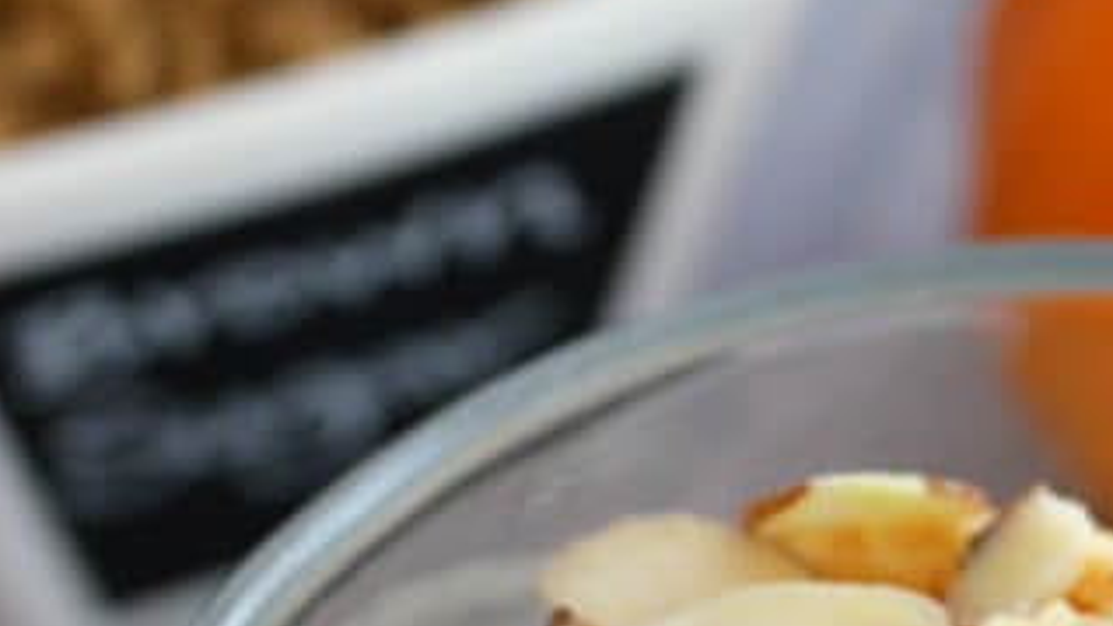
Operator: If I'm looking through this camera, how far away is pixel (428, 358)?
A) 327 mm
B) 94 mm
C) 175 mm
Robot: A
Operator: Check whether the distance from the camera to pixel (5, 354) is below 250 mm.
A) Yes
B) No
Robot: B
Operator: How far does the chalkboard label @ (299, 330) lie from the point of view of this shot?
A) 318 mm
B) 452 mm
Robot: A
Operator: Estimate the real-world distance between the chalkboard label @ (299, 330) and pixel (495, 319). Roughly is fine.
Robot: 15 mm.
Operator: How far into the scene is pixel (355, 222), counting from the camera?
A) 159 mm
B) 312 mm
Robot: B
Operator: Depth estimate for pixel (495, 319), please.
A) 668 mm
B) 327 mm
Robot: B
